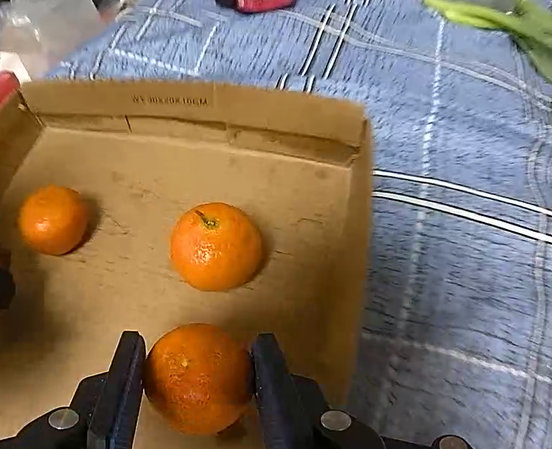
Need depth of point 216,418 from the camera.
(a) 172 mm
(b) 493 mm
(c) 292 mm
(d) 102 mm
d

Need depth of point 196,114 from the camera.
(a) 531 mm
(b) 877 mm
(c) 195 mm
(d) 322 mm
c

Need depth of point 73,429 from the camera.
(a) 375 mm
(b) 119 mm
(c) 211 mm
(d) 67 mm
d

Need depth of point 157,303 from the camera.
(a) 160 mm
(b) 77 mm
a

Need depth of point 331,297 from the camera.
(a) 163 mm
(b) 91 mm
a

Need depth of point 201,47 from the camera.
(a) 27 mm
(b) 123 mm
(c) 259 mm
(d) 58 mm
c

